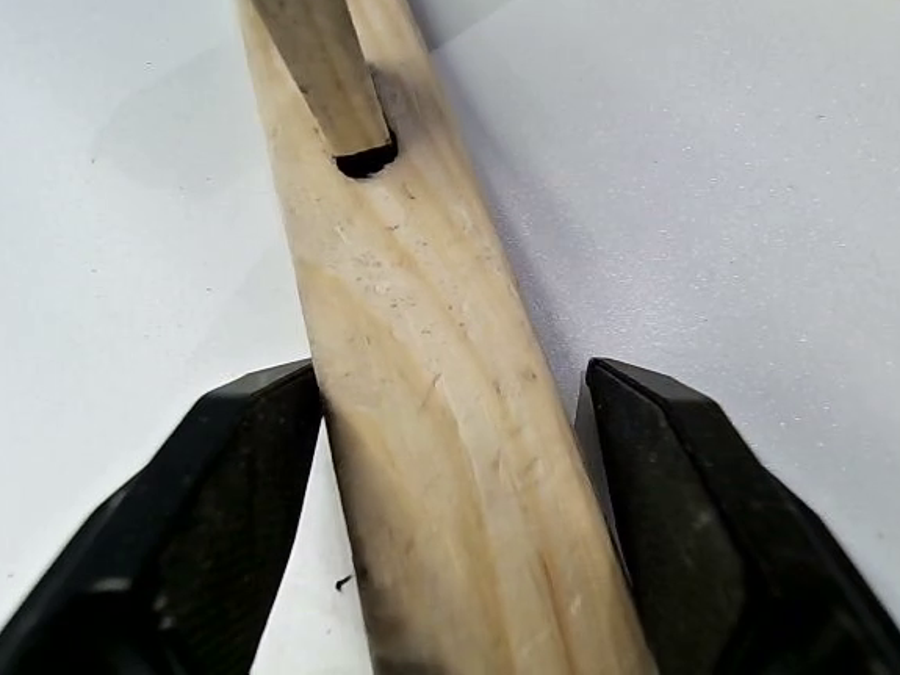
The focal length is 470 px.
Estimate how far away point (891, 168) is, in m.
0.105
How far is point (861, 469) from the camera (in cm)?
8.7
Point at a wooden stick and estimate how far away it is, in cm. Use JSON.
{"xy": [486, 558], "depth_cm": 7.1}
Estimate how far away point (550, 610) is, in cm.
6.9
